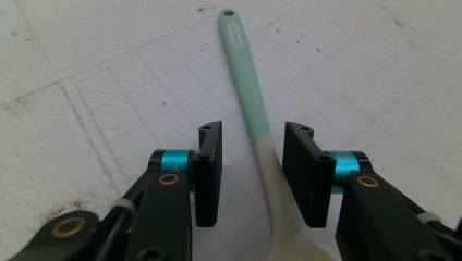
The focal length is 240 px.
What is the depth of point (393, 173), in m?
0.112
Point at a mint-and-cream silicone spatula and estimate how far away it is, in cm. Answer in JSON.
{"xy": [294, 247], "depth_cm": 8.1}
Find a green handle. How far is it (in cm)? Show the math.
Location: (233, 35)
Edge pixels: (233, 78), (255, 72)
Size in the image = √((255 - 233)² + (78 - 72)²) = 23 px
Real size ≈ 1.4 cm
Distance from the camera = focal length × real size / size in the image = 240 × 1.4 / 23 = 14.6 cm
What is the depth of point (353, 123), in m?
0.126
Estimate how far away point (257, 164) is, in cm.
11.2
